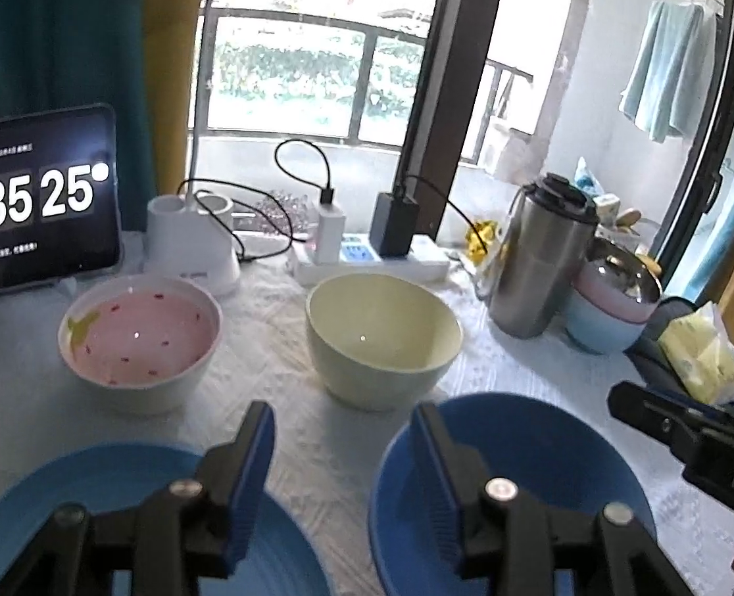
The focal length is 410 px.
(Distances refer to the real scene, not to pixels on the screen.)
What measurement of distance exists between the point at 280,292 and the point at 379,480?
272mm

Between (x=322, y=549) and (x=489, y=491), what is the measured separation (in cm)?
17.5

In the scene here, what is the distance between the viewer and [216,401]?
275 millimetres

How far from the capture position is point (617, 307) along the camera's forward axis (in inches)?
14.37

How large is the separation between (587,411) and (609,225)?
0.918ft

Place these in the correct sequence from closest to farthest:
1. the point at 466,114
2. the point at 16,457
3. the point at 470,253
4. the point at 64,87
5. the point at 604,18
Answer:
the point at 16,457
the point at 64,87
the point at 470,253
the point at 466,114
the point at 604,18

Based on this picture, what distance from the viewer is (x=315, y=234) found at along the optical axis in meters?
0.406

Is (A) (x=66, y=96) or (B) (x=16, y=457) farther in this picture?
(A) (x=66, y=96)

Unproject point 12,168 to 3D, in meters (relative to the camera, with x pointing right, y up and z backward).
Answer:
(-0.344, 0.133, -0.266)

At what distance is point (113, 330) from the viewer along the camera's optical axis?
0.269 meters

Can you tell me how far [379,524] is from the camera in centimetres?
15.4

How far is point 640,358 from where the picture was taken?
41.7 centimetres

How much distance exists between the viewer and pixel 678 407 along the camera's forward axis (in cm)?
13.1

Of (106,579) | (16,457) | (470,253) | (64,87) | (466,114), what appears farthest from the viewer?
(466,114)

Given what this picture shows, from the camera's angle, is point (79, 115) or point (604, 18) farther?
point (604, 18)

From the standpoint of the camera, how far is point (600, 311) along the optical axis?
37.8 cm

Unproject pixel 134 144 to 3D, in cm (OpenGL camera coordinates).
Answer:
(-23.7, 16.2, -34.8)

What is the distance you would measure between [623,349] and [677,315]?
128mm

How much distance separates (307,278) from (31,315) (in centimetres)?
28.6

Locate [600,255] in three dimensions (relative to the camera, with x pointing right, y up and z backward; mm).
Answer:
(279, 52, -423)

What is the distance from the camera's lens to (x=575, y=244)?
357 millimetres

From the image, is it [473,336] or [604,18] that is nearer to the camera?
[473,336]

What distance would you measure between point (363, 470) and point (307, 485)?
0.132ft
